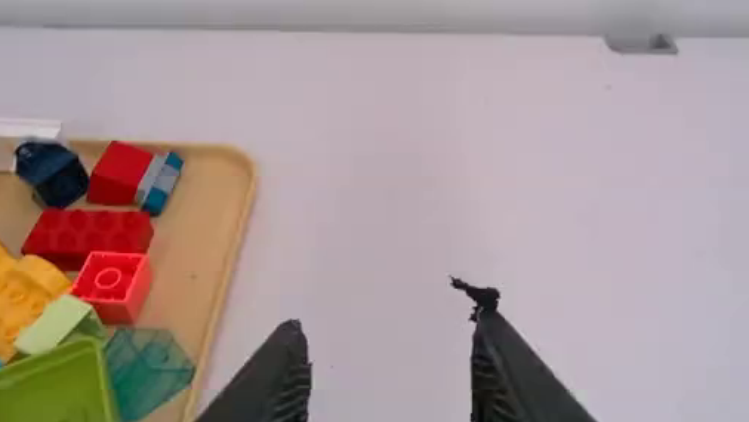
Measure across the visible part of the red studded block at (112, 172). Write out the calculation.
Actual size ~ 3.0 cm
Edge pixels: (95, 165), (138, 184)
Apparent size = sqrt((138 - 95)**2 + (184 - 165)**2) = 47 px
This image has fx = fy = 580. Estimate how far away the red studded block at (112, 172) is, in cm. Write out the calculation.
Distance from the camera = focal length * actual size / apparent size = 580 * 3.0 / 47 = 37.0 cm
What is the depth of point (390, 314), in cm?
32.7
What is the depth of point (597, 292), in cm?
34.1
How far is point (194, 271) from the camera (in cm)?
34.2
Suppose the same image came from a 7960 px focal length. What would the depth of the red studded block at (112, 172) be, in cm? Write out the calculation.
Distance from the camera = focal length * actual size / apparent size = 7960 * 3.0 / 47 = 508.1 cm
